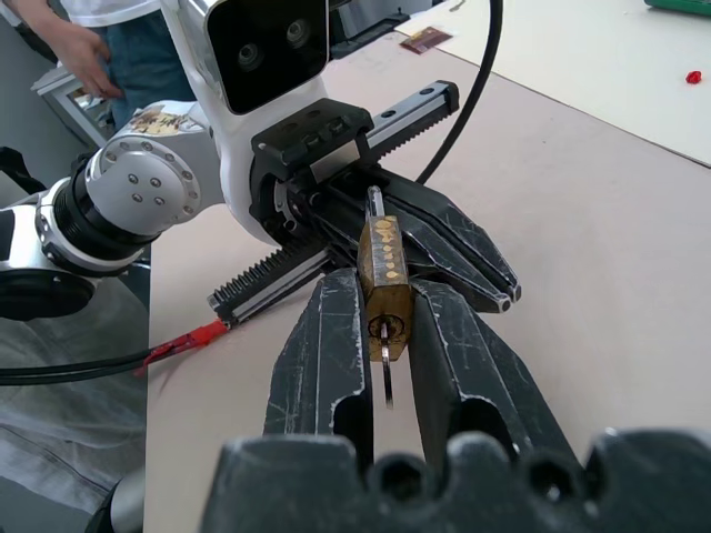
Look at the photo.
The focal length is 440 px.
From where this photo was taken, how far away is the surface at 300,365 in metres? Approximately 0.07 m.
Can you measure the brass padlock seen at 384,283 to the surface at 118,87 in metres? Approximately 0.99 m.
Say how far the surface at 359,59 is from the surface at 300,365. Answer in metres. Approximately 0.64 m.
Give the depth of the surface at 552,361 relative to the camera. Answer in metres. Approximately 0.22 m.
